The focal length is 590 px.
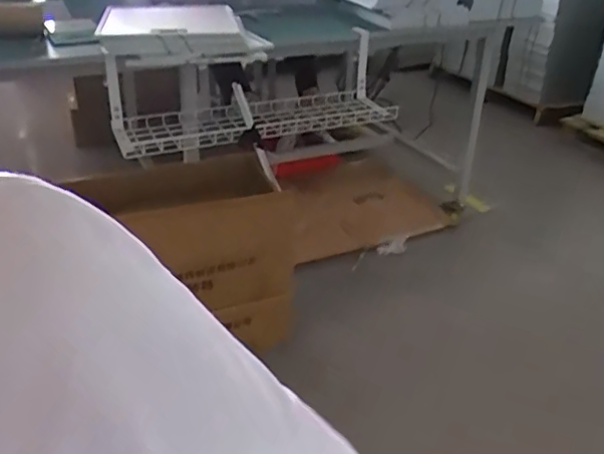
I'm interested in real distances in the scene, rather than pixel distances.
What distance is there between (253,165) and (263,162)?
0.027 meters

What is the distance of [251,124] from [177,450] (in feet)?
4.357

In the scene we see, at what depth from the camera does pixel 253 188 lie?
1495mm

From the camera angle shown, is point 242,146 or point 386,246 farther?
point 386,246

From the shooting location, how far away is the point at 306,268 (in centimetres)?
205.9

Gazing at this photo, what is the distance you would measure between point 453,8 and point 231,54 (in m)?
0.742

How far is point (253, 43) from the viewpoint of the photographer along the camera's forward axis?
1.391 m

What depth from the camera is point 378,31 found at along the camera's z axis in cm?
175.0

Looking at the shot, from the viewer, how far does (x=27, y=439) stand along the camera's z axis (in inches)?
6.37

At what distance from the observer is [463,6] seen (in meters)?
1.785

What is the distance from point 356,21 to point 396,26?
226 millimetres

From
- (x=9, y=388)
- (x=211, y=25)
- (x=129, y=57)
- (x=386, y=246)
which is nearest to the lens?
(x=9, y=388)

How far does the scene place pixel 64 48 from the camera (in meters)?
1.508

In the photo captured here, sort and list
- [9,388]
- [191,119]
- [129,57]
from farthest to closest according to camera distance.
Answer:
[191,119], [129,57], [9,388]

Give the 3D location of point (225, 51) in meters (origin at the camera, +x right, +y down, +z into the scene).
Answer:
(-0.172, -0.393, 1.332)

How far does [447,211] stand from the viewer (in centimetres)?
222.4

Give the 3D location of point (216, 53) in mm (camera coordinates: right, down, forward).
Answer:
(-193, -390, 1340)

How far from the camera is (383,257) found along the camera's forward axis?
2.091m

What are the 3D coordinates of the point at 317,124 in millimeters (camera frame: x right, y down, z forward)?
(42, -276, 1593)

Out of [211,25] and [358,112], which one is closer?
[211,25]

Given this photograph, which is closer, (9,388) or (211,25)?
(9,388)

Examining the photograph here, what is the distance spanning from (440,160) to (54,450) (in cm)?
239.2

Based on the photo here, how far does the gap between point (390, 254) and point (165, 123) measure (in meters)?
0.920
